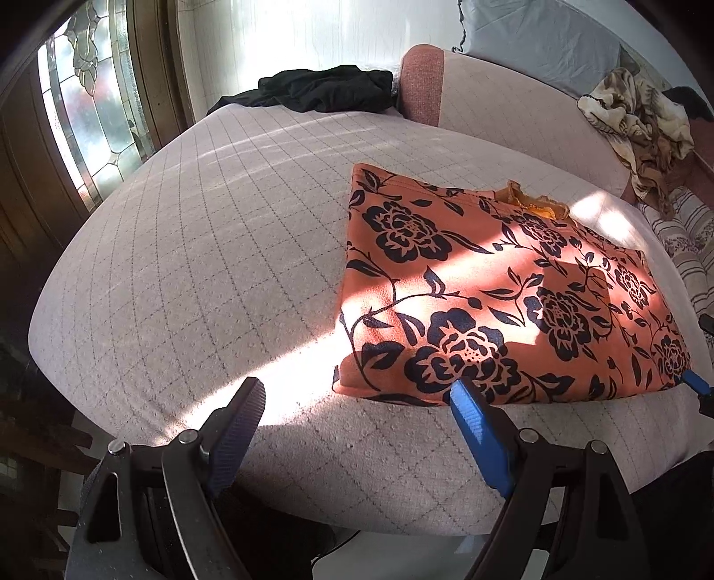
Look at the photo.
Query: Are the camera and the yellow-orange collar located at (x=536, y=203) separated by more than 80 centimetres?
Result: No
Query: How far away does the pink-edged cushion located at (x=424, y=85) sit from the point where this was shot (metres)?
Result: About 0.477 metres
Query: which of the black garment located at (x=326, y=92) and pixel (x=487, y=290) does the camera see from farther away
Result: The black garment located at (x=326, y=92)
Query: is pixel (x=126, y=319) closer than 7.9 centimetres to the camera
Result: No
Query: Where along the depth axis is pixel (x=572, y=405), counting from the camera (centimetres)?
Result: About 16.1 centimetres
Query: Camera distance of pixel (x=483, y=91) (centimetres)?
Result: About 44.8 centimetres
